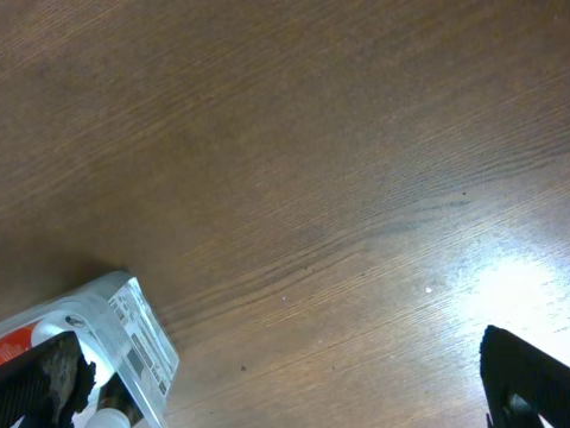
Camera-to-spot at (50, 284) range (centimeters)? A rough figure will do.
Answer:
35 centimetres.
What is the depth value of the spot at (43, 226) (centimeters)? A rough figure will do.
Answer:
The spot at (43, 226) sits about 34 centimetres away.
Guess how far the spot at (287, 37) is from the lens. (Unit: centimeters) A rough figure will do.
Answer:
Maybe 31 centimetres.
Guess how far the spot at (339, 251) is from the lens. (Unit: centimeters) A rough figure will do.
Answer:
35 centimetres, roughly.
Camera distance of the spot at (150, 389) (centimeters)? A rough figure will do.
Answer:
Roughly 28 centimetres from the viewpoint.
If I'm looking through this camera, how far away is the spot at (445, 274) (centimeters)? A rough figure will do.
Answer:
I'd say 35 centimetres.
How far is the spot at (287, 37) located from the spot at (291, 224) (centimeters)? A rough figure will do.
Answer:
roughly 16 centimetres
depth from camera for the spot at (291, 224)
(Unit: centimeters) A rough figure will do.
Answer:
Depth: 34 centimetres.
